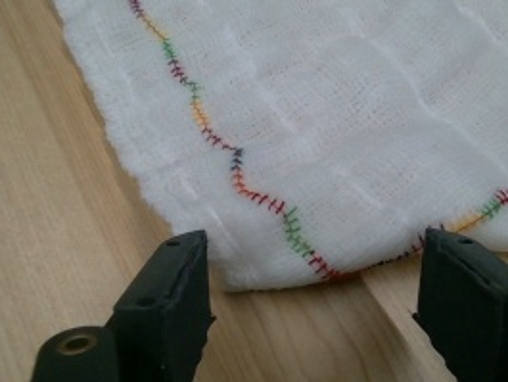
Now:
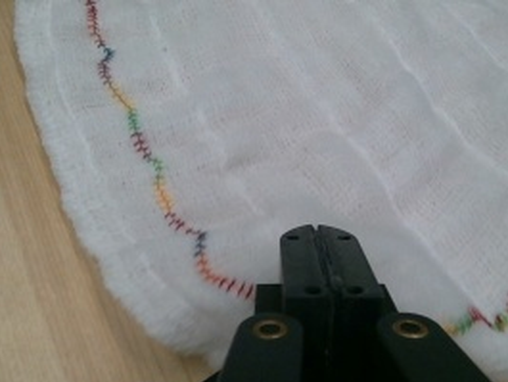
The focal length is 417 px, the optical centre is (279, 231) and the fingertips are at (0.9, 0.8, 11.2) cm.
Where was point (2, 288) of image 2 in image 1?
[53, 194]
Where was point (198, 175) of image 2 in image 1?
[231, 89]
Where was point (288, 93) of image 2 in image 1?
[308, 2]
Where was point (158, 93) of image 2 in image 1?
[186, 16]
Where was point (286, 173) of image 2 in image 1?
[312, 78]
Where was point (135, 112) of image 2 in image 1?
[169, 41]
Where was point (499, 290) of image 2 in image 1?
out of view
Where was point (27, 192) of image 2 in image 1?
[68, 113]
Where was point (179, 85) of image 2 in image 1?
[204, 4]
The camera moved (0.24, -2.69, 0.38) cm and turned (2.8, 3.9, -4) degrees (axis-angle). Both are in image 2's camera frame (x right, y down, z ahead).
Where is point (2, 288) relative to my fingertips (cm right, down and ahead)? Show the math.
In image 1: (53, 194)
Lens distortion: small
Corrected for the turn = (53, 194) rotated by (-2.8, -3.9, 4) degrees = (18, 196)
Disparity in y = 196 − 288 = -92 px
Pixels from centre = 196 − 231 = -35 px
Depth = (focal length × move down − pixels from centre × move ahead) / disparity = (417 × (-2.69) − (-35) × 0.38) / (-92) = (-1121.73 − (-13.3)) / (-92) = -1108.43 / (-92) = 12.0 cm
Right of the camera = (x − centre x) × depth / focal length = (2 − 279) × 12.0 / 417 = -8.0 cm
Down from the camera = (y − centre y) × depth / focal length = (288 − 231) × 12.0 / 417 = 1.6 cm
Offset = (right, down, depth) − fingertips = (-8.0, 1.6, 12.0) − (0.9, 0.8, 11.2) = (-8.9, 0.8, 0.8) cm
Between the fingers? no
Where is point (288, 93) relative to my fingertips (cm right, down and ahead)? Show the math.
In image 1: (308, 2)
Lens distortion: small
Corrected for the turn = (308, 2) rotated by (-2.8, -3.9, 4) degrees = (294, 30)
Disparity in y = 30 − 93 = -63 px
Pixels from centre = 30 − 231 = -201 px
Depth = (focal length × move down − pixels from centre × move ahead) / disparity = (417 × (-2.69) − (-201) × 0.38) / (-63) = (-1121.73 − (-76.38)) / (-63) = -1045.35 / (-63) = 16.6 cm
Right of the camera = (x − centre x) × depth / focal length = (288 − 279) × 16.6 / 417 = 0.4 cm
Down from the camera = (y − centre y) × depth / focal length = (93 − 231) × 16.6 / 417 = -5.5 cm
Offset = (right, down, depth) − fingertips = (0.4, -5.5, 16.6) − (0.9, 0.8, 11.2) = (-0.5, -6.3, 5.4) cm
Between the fingers? no
